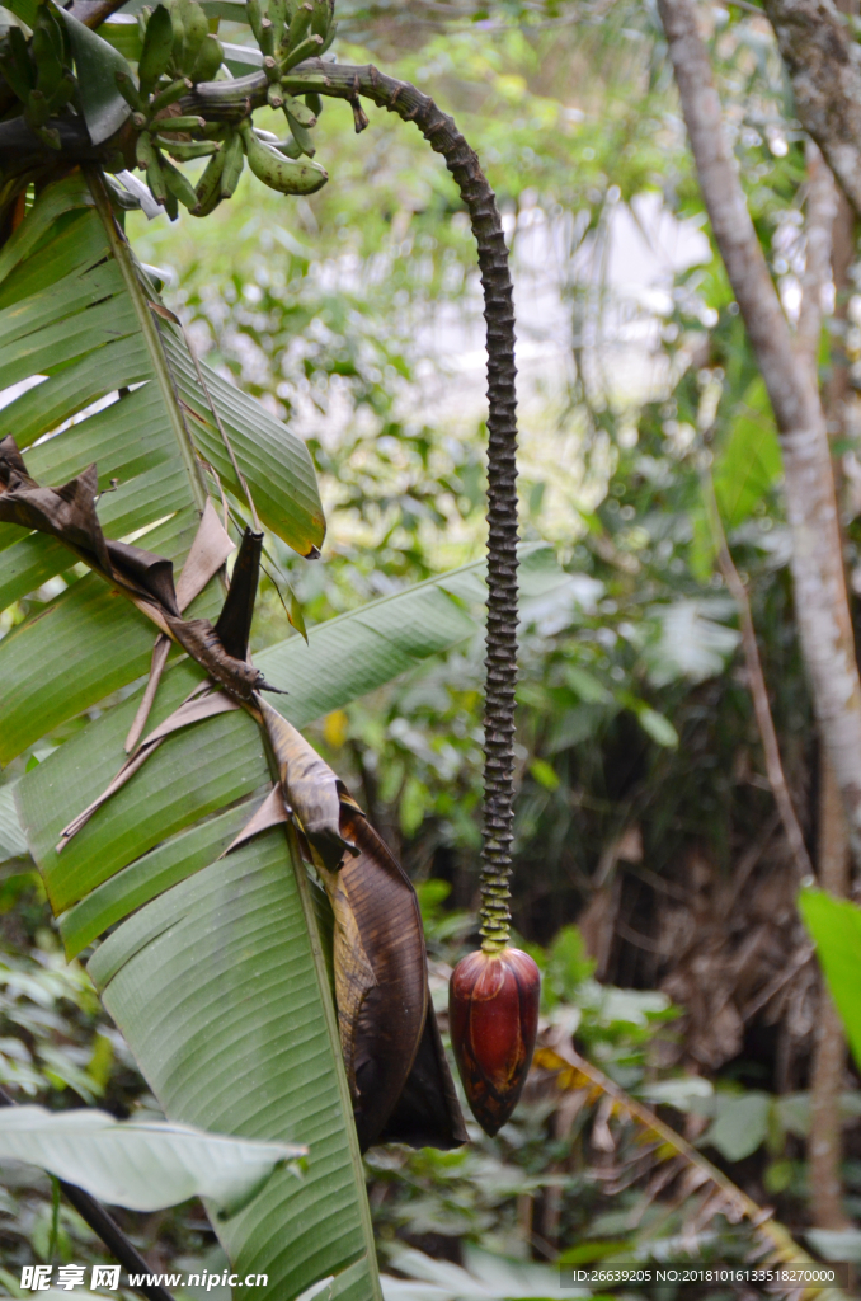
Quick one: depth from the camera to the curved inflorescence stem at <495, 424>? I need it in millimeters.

1203 mm.

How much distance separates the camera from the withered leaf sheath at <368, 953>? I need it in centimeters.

111.7 cm.

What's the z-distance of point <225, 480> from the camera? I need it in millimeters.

1424 mm.

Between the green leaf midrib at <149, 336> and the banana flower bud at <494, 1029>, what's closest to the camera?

The banana flower bud.

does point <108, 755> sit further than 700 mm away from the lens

Yes.

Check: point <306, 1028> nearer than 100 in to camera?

Yes.

